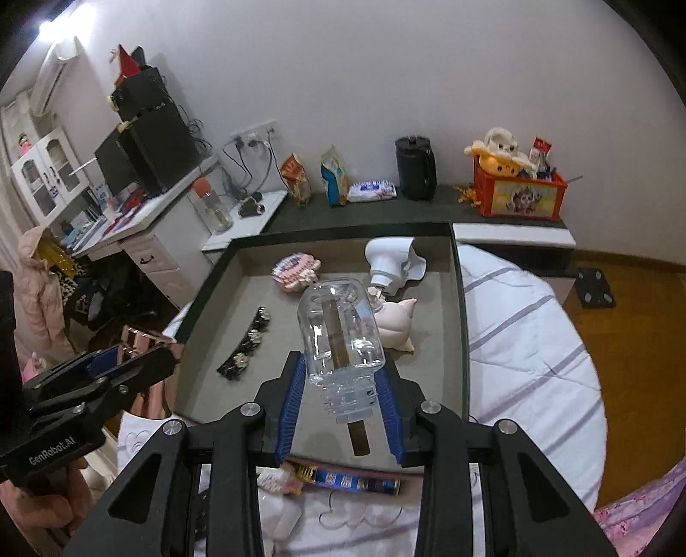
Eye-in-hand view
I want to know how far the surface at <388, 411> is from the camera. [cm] approx. 8.5cm
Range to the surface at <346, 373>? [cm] approx. 10.4cm
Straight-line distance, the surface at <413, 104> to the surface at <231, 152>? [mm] approx. 827mm
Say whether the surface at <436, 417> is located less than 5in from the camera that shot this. yes
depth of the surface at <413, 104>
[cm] approx. 75.0cm
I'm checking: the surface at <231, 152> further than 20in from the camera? yes
